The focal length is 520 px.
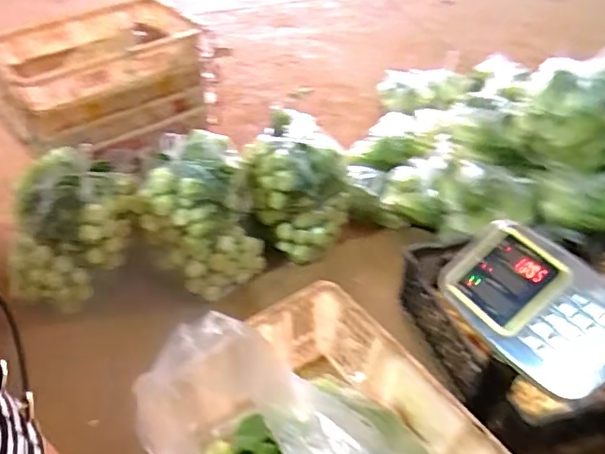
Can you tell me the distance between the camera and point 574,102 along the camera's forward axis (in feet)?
5.522

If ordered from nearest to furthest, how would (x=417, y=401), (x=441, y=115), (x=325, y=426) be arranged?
(x=325, y=426) < (x=417, y=401) < (x=441, y=115)

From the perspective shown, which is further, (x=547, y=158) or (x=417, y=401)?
(x=547, y=158)

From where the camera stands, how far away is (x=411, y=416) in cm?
77.5

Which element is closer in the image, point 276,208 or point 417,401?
point 417,401

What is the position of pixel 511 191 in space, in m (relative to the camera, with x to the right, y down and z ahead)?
(0.664, -0.113, 1.697)

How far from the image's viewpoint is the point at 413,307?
5.302 feet

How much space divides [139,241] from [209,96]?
701mm

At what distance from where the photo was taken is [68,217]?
1.432 metres

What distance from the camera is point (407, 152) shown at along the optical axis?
2.030 meters

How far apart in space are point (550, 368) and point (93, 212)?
1.202 meters

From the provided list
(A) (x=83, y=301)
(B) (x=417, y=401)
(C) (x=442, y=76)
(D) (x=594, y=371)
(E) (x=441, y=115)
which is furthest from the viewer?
(C) (x=442, y=76)

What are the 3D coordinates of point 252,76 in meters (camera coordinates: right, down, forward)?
(-0.269, -0.800, 2.799)

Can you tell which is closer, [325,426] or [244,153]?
[325,426]

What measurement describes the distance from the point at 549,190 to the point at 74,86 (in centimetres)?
156.4

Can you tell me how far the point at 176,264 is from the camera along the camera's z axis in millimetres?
1606

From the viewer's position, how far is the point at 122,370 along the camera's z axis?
3.866 ft

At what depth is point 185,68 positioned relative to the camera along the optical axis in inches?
72.56

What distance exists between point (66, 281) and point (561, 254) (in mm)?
1386

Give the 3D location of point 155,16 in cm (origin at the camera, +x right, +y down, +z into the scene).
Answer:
(-52.7, -75.4, 186.7)

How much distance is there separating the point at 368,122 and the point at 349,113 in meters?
0.105

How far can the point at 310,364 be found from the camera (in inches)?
35.81

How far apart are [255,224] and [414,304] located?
58.5 cm
